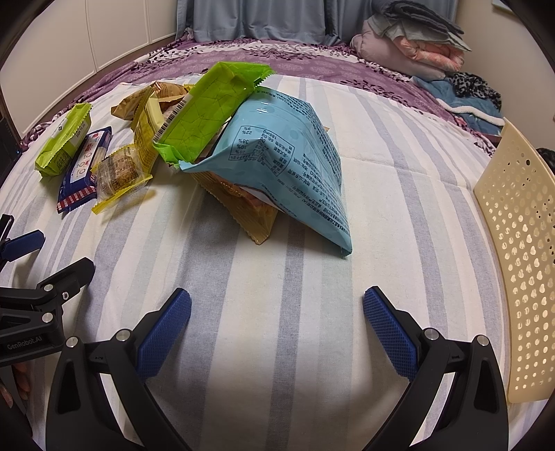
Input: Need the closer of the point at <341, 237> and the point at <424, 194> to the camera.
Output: the point at <341, 237>
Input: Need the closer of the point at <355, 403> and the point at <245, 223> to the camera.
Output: the point at <355, 403>
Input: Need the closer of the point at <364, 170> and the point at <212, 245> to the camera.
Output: the point at <212, 245>
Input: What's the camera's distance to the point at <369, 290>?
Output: around 10.6 centimeters
